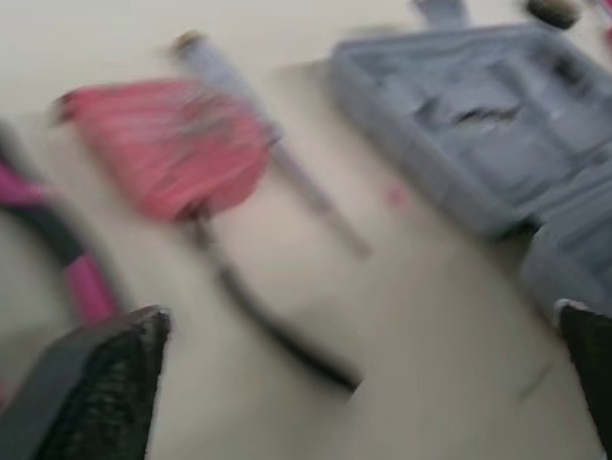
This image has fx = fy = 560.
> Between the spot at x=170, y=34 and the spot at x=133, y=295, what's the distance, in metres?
about 0.155 m
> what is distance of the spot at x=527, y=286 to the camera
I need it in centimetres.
about 21.4 cm
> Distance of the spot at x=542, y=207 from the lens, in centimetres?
about 23.4 cm
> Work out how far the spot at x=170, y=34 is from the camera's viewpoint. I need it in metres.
about 0.273 m
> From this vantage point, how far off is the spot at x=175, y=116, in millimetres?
about 217 mm
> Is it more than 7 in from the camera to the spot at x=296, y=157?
yep
